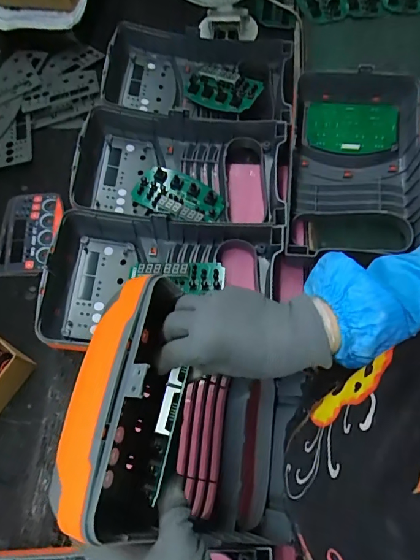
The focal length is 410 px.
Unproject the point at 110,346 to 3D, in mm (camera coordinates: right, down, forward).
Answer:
(-74, 49, 308)

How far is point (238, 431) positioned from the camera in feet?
1.604

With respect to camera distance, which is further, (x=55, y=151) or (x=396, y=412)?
(x=55, y=151)

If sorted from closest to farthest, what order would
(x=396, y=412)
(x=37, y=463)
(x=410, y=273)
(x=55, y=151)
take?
(x=396, y=412)
(x=410, y=273)
(x=37, y=463)
(x=55, y=151)

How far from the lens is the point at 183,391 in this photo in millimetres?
353

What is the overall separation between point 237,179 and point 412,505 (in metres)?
0.572

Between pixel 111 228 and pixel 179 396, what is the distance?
1.185 ft

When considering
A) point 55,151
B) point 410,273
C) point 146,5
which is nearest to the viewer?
point 410,273

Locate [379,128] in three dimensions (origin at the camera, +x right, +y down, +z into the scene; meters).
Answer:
(0.284, -0.253, 0.698)

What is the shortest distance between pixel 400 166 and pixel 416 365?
54.2 cm

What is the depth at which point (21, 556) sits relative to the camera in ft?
1.495

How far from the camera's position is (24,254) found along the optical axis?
67.1cm

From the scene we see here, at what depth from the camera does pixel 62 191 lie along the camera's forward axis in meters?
0.753

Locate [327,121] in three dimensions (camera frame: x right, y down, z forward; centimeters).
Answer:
(19.6, -26.4, 69.8)

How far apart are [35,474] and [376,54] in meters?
0.931

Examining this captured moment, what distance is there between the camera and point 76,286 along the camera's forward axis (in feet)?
1.978

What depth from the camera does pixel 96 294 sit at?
0.606 metres

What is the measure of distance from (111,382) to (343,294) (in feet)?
0.657

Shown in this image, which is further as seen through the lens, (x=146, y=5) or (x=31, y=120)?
(x=146, y=5)

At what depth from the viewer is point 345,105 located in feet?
2.294

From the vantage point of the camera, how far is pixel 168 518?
32.5 centimetres

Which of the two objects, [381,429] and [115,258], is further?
[115,258]

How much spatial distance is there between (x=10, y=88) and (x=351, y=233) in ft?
2.208
